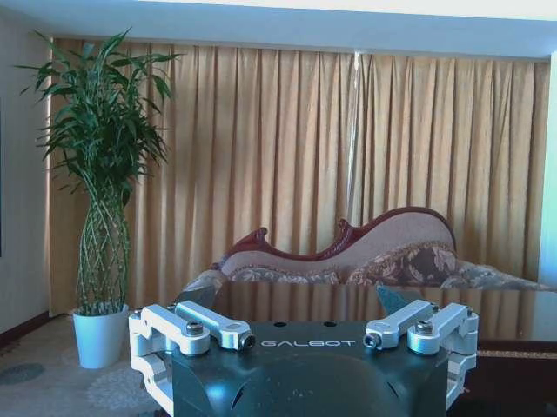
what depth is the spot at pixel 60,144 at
2.10 m.

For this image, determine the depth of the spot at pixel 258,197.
2.92 m.

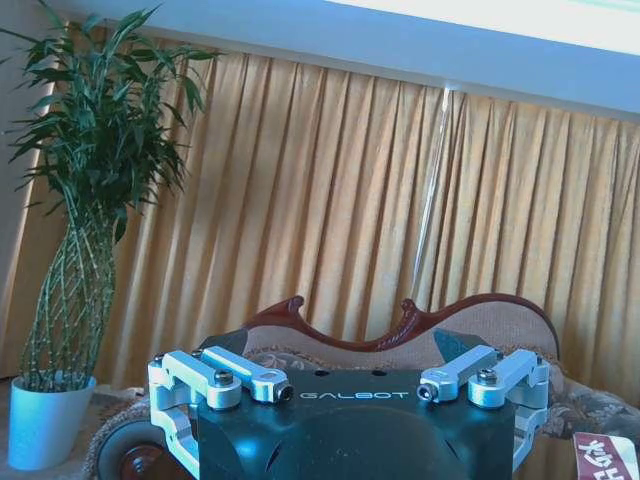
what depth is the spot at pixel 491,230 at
2.61 m.

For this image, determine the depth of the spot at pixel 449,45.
2.00 m.

